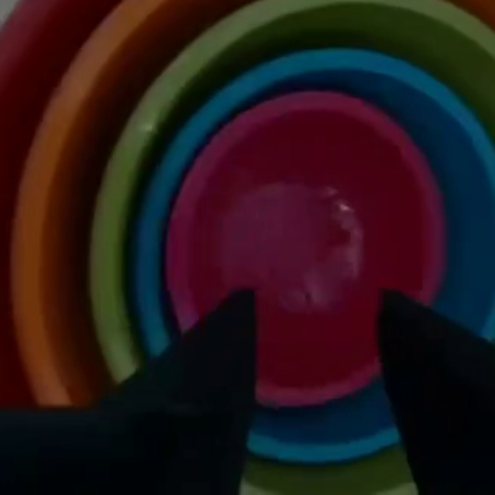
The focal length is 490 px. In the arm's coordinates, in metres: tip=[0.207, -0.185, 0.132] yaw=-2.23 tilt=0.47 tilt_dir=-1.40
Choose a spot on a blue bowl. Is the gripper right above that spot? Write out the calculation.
Blue bowl: at (336, 432)
Going straight down, the gripper lands at: (236, 276)
Gap right in the picture ≈ 0.036 m
Gap up in the picture ≈ -0.061 m
Picture right, in the arm's axes = (cos(yaw), sin(yaw)) = (cos(-2.23), sin(-2.23)) = (-0.612, -0.790)
Picture up, in the arm's axes = (-sin(yaw), cos(yaw)) = (0.790, -0.612)
Move = gap right · picture right + gap up · picture up = 0.036 · (-0.612, -0.790) + (-0.061) · (0.790, -0.612) = (-0.070, 0.009) m
New position = tip + move = (0.207, -0.185) + (-0.070, 0.009) = (0.137, -0.176) m
Length of the move = √((-0.070)² + 0.009²) = 0.071 m
Lined up (within 0.02 m)? 0.071 ≥ 0.02, so no
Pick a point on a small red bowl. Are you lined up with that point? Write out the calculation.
Small red bowl: at (306, 223)
Going straight down, the gripper lands at: (236, 276)
Gap right in the picture ≈ 0.029 m
Gap up in the picture ≈ 0.021 m
Picture right, in the arm's axes = (cos(yaw), sin(yaw)) = (cos(-2.23), sin(-2.23)) = (-0.612, -0.790)
Picture up, in the arm's axes = (-sin(yaw), cos(yaw)) = (0.790, -0.612)
Move = gap right · picture right + gap up · picture up = 0.029 · (-0.612, -0.790) + 0.021 · (0.790, -0.612) = (-0.001, -0.036) m
New position = tip + move = (0.207, -0.185) + (-0.001, -0.036) = (0.206, -0.221) m
Length of the move = √((-0.001)² + (-0.036)²) = 0.036 m
Lined up (within 0.02 m)? 0.036 ≥ 0.02, so no
